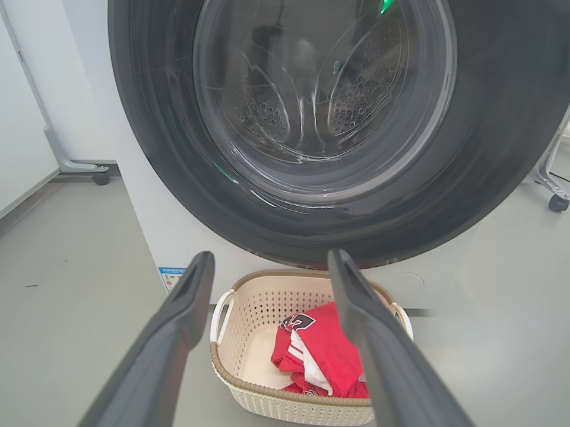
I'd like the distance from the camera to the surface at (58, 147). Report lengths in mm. 949
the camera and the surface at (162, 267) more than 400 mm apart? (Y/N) Y
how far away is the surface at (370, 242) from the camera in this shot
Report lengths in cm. 42.4
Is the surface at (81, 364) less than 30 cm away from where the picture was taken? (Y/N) N
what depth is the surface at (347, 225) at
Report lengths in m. 0.425
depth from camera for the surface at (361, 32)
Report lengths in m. 0.373
